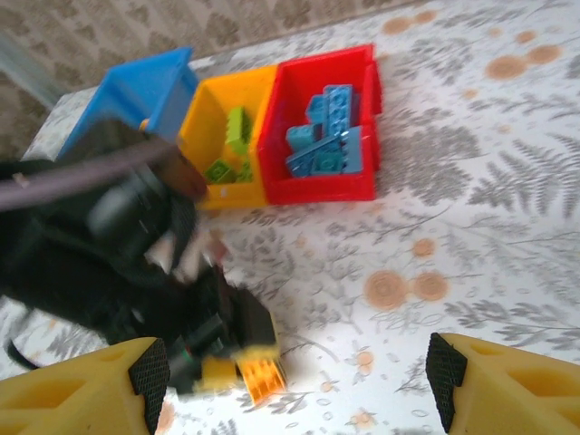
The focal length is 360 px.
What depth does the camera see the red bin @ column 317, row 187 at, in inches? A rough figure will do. 15 in
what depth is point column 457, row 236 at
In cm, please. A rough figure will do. 34 cm
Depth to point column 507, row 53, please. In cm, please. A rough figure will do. 42 cm
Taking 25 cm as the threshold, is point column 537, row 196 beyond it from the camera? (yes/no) yes
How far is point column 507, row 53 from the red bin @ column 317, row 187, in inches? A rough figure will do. 11 in
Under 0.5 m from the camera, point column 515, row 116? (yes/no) yes
